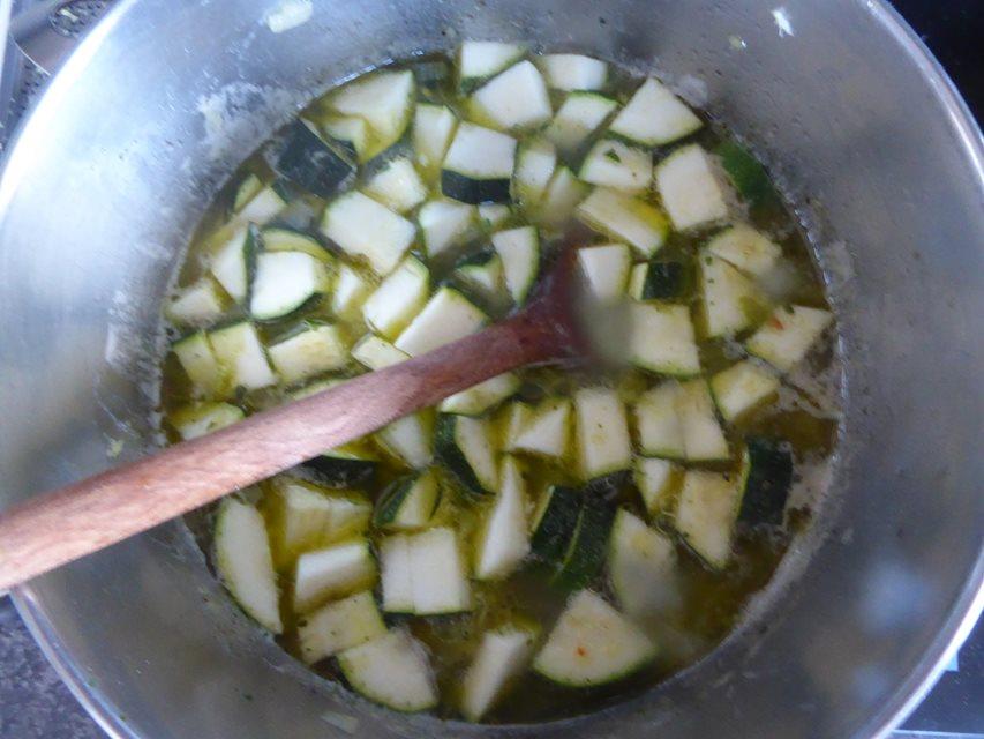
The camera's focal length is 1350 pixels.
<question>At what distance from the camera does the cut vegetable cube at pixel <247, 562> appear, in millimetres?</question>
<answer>404mm</answer>
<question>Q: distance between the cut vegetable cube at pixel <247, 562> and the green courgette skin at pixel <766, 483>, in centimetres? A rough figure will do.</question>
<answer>16cm</answer>
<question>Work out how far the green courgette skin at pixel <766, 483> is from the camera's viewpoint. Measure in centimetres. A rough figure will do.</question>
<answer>41cm</answer>
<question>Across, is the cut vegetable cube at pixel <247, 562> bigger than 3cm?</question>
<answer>no</answer>
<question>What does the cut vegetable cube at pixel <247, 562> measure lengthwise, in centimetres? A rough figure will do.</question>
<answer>4cm</answer>
